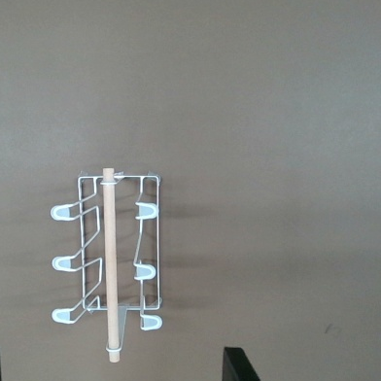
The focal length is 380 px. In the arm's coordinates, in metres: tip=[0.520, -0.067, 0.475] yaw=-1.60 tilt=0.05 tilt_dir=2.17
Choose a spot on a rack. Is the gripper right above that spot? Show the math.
Rack: at (145, 271)
Going straight down, the gripper lands at: (140, 232)
Error right in the image: about 0.010 m
Error up in the image: about -0.032 m
Image right, in the arm's axes = (cos(yaw), sin(yaw)) = (cos(-1.60), sin(-1.60)) = (-0.029, -1.000)
Image up, in the arm's axes = (-sin(yaw), cos(yaw)) = (1.000, -0.029)
Move = error right * image right + error up * image up = 0.010 * (-0.029, -1.000) + (-0.032) * (1.000, -0.029) = (-0.032, -0.009) m
New position = tip + move = (0.520, -0.067) + (-0.032, -0.009) = (0.488, -0.076) m
Distance to move = sqrt((-0.032)^2 + (-0.009)^2) = 0.033 m
Lined up (within 0.02 m)? 0.033 >= 0.02, so no
